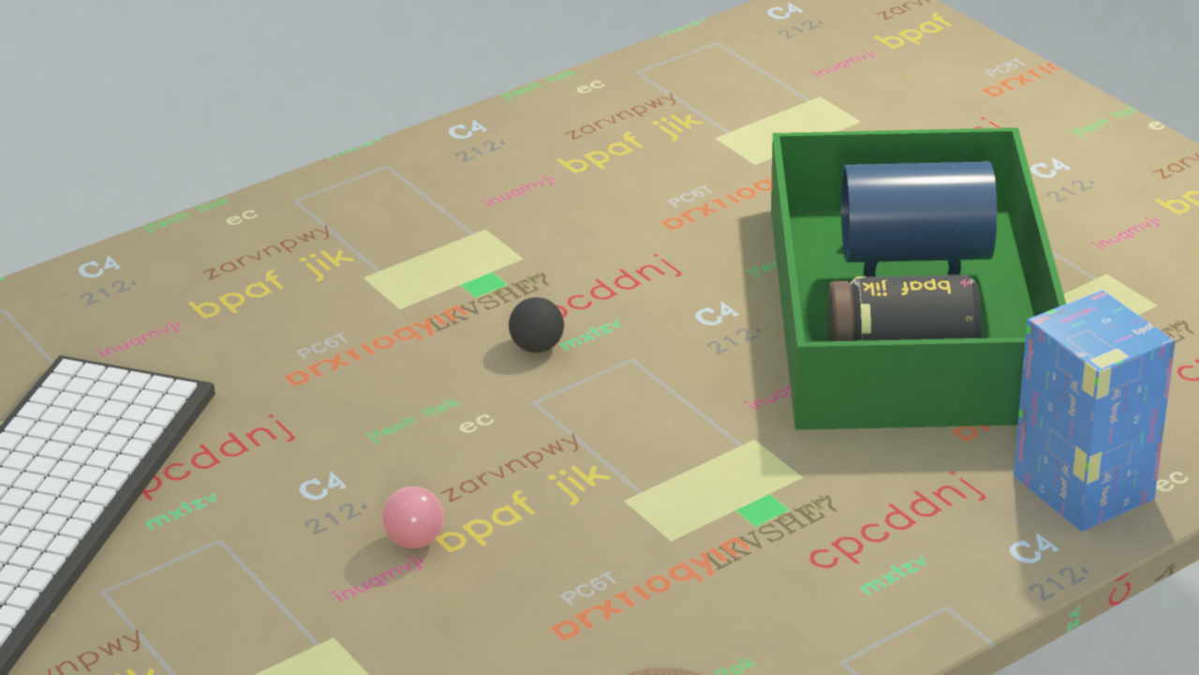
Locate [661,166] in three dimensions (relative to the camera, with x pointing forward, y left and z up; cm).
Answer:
(217.8, -5.3, 14.6)

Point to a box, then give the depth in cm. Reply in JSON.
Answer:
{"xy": [1092, 409], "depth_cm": 170.9}

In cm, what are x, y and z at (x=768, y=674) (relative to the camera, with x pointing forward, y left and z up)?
(165.9, -11.0, -21.9)

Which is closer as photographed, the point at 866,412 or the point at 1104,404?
the point at 1104,404

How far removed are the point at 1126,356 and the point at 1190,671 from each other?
3.272 feet

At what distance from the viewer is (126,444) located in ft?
6.06

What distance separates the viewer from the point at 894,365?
183.8 centimetres

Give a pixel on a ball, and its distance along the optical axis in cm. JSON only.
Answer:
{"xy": [536, 324], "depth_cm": 193.0}

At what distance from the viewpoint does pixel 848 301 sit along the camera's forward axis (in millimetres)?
1883

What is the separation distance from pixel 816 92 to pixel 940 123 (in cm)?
12.0

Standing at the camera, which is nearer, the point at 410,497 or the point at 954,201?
the point at 410,497

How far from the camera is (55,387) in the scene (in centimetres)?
190.7

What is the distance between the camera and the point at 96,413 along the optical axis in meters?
1.88

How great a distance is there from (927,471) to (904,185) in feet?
0.78

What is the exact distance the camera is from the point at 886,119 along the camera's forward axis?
2.23 meters

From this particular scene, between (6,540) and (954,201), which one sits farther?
(954,201)

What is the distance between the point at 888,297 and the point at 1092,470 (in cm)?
22.3

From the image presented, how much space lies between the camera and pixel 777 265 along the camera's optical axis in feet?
6.72

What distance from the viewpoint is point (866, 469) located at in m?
1.83
